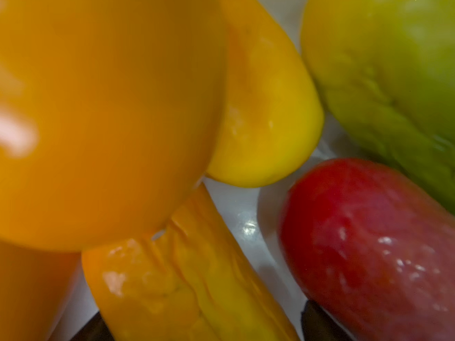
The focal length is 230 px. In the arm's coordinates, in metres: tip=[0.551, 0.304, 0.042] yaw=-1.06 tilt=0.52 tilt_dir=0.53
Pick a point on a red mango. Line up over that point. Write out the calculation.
Red mango: at (406, 284)
Spot straight below the gripper: (212, 313)
Error right in the picture ≈ 0.060 m
Error up in the picture ≈ 0.020 m
Picture right, in the arm's axes = (cos(yaw), sin(yaw)) = (cos(-1.06), sin(-1.06)) = (0.489, -0.872)
Picture up, in the arm's axes = (-sin(yaw), cos(yaw)) = (0.872, 0.489)
Move = error right × picture right + error up × picture up = 0.060 × (0.489, -0.872) + 0.020 × (0.872, 0.489) = (0.047, -0.043) m
Target = tip + move = (0.551, 0.304) + (0.047, -0.043) = (0.598, 0.261) m
Distance to move = √(0.047² + (-0.043)²) = 0.064 m
Lined up to begin with (within 0.02 m)? 0.064 ≥ 0.02, so no
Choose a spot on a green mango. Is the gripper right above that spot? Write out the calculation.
Green mango: at (442, 87)
Spot straight below the gripper: (212, 313)
Error right in the picture ≈ 0.057 m
Error up in the picture ≈ 0.071 m
Picture right, in the arm's axes = (cos(yaw), sin(yaw)) = (cos(-1.06), sin(-1.06)) = (0.489, -0.872)
Picture up, in the arm's axes = (-sin(yaw), cos(yaw)) = (0.872, 0.489)
Move = error right × picture right + error up × picture up = 0.057 × (0.489, -0.872) + 0.071 × (0.872, 0.489) = (0.090, -0.015) m
Target = tip + move = (0.551, 0.304) + (0.090, -0.015) = (0.641, 0.289) m
Distance to move = √(0.090² + (-0.015)²) = 0.091 m
Lined up (within 0.02 m)? 0.091 ≥ 0.02, so no
